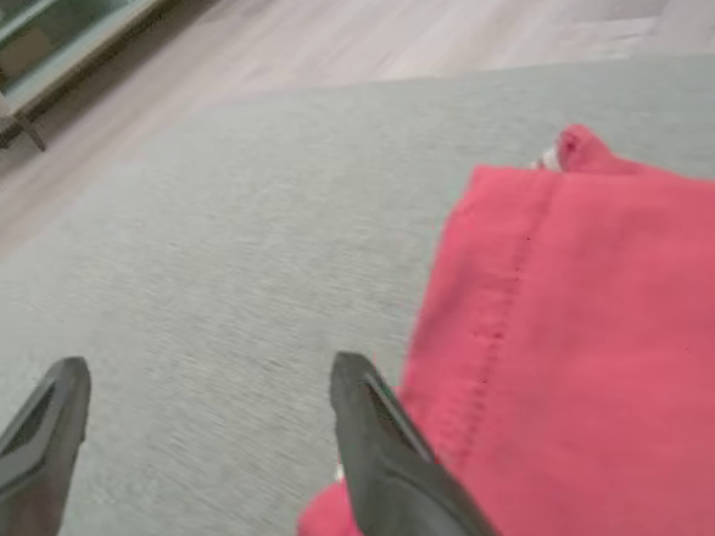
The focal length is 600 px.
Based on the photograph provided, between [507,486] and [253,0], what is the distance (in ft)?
6.936

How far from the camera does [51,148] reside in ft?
5.665

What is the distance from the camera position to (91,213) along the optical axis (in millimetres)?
386

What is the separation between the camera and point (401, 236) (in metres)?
0.241

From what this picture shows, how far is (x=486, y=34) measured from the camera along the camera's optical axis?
123.1 centimetres

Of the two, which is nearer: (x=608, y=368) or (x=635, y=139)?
(x=608, y=368)

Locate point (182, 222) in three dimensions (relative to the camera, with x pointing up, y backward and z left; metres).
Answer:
(0.026, -0.319, 0.094)

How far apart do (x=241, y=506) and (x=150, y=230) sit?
0.655 ft

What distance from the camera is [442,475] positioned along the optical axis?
0.080 metres

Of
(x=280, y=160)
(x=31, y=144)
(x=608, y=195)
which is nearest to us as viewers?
(x=608, y=195)

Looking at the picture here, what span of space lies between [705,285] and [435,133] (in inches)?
7.72

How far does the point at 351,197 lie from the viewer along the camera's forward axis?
27.7cm

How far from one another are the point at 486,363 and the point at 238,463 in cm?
9.3

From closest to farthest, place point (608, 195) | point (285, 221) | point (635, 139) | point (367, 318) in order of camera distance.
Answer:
1. point (608, 195)
2. point (367, 318)
3. point (635, 139)
4. point (285, 221)

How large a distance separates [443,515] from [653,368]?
2.11 inches

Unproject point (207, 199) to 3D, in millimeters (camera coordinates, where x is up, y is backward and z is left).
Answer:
(39, -330, 82)

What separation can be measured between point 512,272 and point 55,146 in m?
1.887

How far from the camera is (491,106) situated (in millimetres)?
308

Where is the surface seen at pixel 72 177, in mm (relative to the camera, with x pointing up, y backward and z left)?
(248, -1484, 739)

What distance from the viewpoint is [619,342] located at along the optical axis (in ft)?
0.375

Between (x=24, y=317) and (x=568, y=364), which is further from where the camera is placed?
(x=24, y=317)

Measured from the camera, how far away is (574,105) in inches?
11.22

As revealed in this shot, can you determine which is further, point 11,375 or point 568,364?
point 11,375
